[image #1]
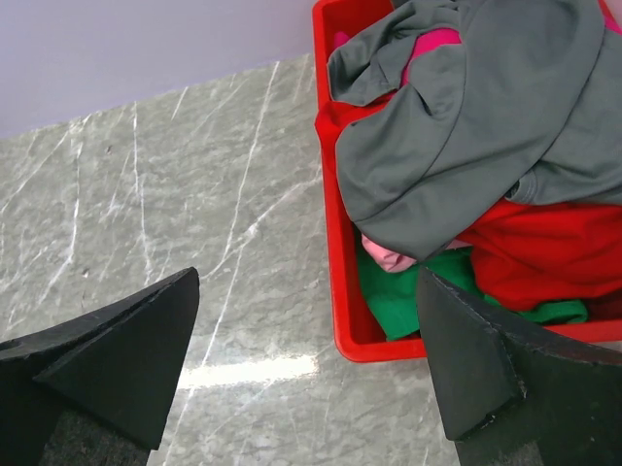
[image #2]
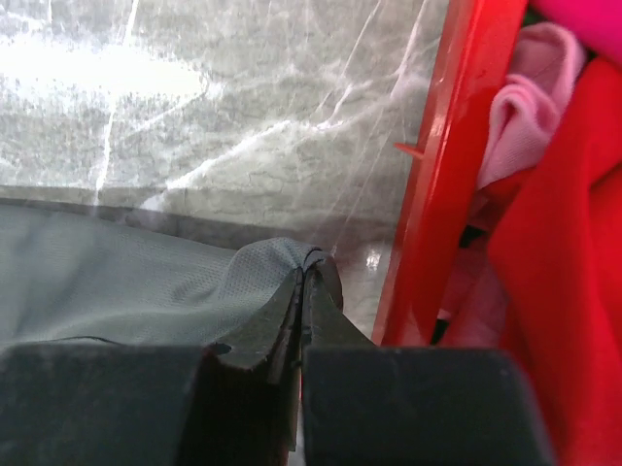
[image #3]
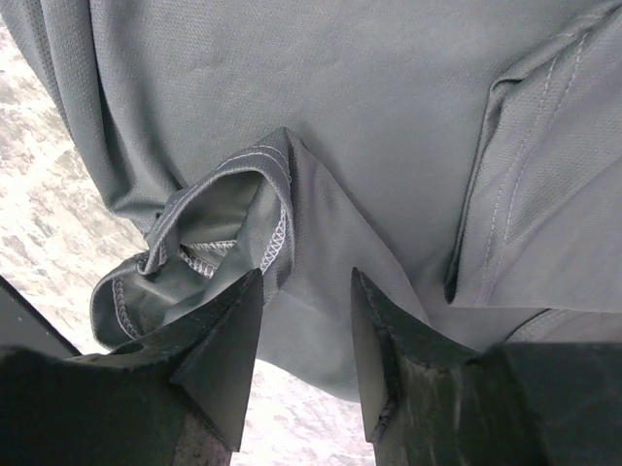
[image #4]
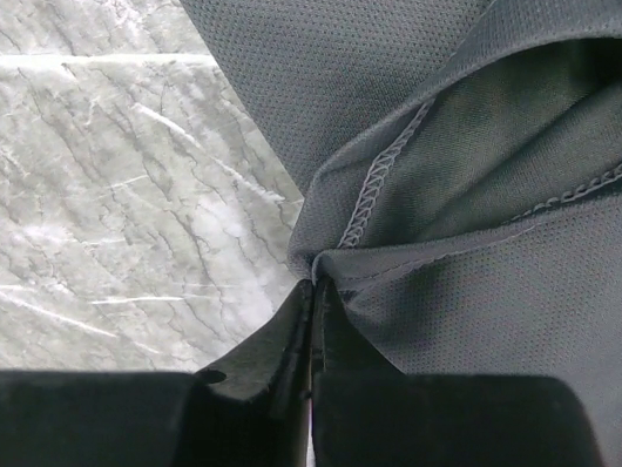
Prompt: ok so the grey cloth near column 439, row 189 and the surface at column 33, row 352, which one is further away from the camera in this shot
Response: The surface at column 33, row 352

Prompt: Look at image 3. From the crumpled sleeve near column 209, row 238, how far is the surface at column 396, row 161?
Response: Approx. 9.8cm

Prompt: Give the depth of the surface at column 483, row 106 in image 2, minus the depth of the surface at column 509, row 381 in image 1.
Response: 3.0cm

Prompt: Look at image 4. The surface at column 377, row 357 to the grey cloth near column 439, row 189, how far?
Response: Approx. 6.0cm

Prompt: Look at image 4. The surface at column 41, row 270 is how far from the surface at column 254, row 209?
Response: Approx. 7.4cm

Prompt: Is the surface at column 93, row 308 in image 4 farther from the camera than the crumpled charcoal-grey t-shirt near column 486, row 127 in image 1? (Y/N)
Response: N

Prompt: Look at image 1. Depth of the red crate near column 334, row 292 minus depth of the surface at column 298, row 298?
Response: Approx. -8.7cm

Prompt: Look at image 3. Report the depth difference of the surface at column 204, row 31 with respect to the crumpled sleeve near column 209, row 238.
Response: Approx. -4.2cm

